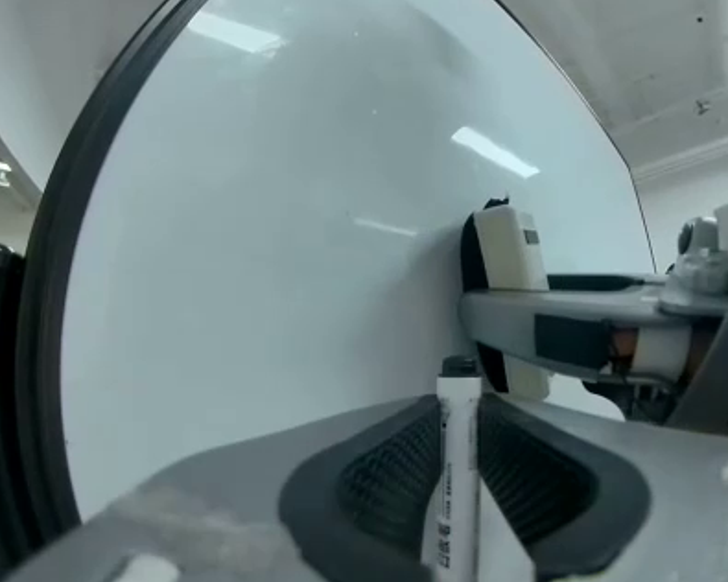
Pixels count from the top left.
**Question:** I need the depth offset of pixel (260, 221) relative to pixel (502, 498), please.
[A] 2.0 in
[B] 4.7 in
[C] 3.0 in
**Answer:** A

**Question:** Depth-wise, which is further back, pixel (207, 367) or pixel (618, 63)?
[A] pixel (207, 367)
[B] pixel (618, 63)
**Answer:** B

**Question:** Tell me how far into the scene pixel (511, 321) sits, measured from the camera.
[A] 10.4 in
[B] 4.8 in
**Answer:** B

